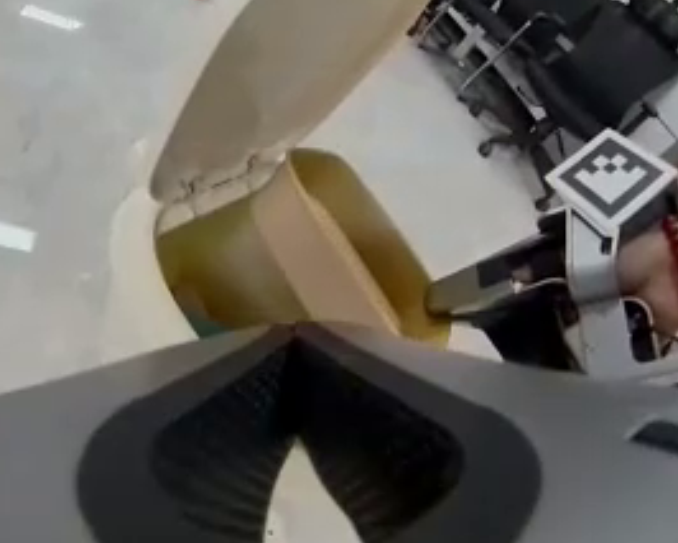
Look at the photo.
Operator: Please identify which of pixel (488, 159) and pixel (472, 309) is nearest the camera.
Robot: pixel (472, 309)
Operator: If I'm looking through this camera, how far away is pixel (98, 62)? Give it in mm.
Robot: 691
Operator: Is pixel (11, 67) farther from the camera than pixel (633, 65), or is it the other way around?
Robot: pixel (633, 65)
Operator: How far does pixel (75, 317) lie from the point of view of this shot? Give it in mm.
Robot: 514
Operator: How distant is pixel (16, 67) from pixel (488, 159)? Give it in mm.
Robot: 1788
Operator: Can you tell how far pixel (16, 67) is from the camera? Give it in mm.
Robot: 558
